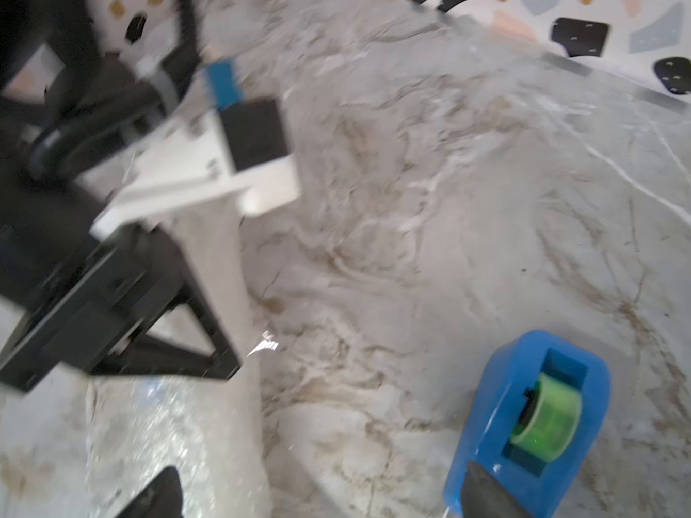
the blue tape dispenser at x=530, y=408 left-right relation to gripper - Right.
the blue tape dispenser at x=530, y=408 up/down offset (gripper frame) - Down: 2.4 in.
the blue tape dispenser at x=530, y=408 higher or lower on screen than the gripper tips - Higher.
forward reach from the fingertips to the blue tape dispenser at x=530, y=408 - 3.5 in.
